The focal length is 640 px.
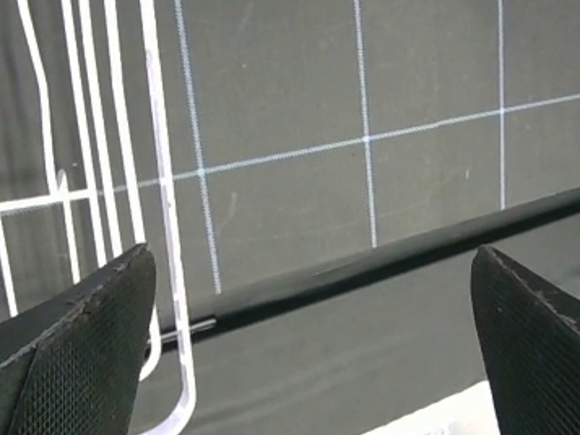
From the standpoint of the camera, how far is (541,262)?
1.556 feet

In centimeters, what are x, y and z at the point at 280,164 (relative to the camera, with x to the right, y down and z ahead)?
(-0.5, -3.1, 36.7)

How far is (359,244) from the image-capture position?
404 millimetres

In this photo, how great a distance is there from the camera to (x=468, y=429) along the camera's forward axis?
481 millimetres

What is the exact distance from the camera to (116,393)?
0.121m

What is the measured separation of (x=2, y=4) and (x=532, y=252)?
0.379 m

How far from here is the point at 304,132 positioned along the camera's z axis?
1.210ft

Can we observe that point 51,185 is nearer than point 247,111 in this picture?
Yes

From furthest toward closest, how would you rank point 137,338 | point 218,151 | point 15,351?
point 218,151 → point 137,338 → point 15,351

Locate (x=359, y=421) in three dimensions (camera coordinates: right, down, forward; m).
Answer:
(0.047, 0.136, 0.434)

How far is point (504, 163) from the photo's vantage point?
439mm

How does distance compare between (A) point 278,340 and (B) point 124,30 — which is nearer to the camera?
(B) point 124,30

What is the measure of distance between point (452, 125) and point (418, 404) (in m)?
0.197

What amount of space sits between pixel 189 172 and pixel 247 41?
0.255 feet

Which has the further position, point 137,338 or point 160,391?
point 160,391

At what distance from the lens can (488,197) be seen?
1.443ft

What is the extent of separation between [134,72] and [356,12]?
0.435 feet

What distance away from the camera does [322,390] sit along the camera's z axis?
1.360 ft

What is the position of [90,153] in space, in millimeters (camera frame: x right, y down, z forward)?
(-99, -32, 322)

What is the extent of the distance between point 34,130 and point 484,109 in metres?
0.278

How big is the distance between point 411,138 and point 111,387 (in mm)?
314

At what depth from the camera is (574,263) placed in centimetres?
49.0

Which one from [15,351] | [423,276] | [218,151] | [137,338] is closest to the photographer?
[15,351]
